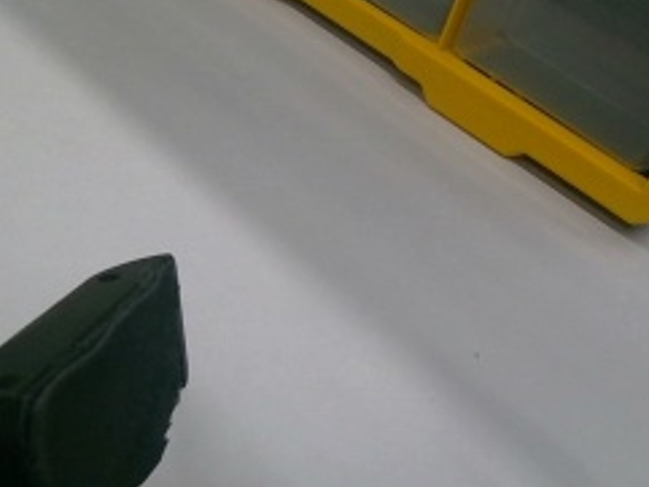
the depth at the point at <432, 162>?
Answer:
25.4 centimetres or so.
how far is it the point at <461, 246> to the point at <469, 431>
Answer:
7.9 centimetres
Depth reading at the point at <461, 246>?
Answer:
The point at <461, 246> sits about 21.5 centimetres away.
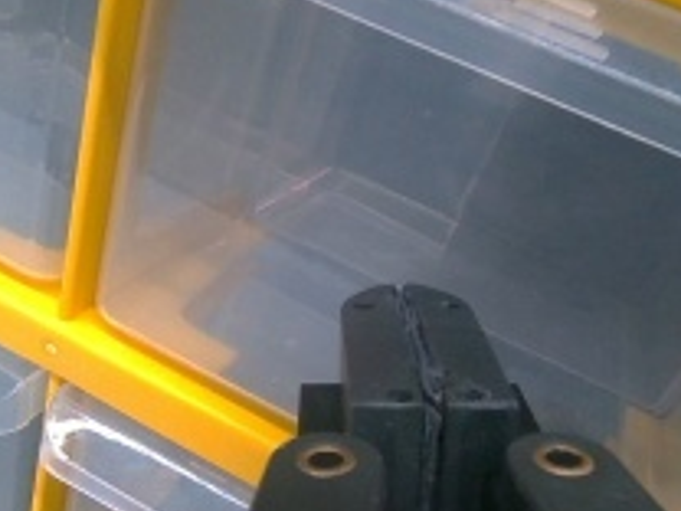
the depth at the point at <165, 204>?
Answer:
11.4 centimetres or so.
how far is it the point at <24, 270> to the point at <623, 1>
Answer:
10.8 centimetres
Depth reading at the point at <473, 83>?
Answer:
The point at <473, 83> sits about 8.9 centimetres away.
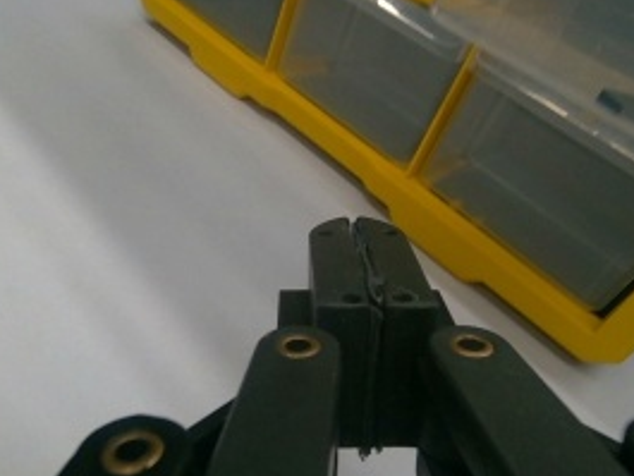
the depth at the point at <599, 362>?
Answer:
24.1 centimetres or so.
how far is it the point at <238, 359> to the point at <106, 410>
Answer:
4.8 centimetres
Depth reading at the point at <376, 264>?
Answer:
The point at <376, 264> sits about 9.5 centimetres away.
